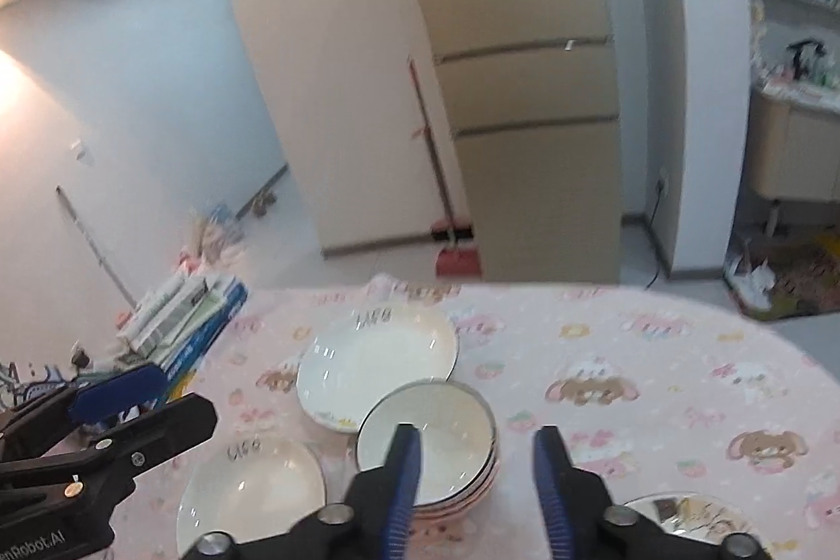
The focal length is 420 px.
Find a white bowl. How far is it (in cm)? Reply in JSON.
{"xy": [389, 346], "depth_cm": 52.9}
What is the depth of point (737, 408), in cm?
37.0
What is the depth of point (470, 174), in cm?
125.6
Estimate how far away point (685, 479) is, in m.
0.331
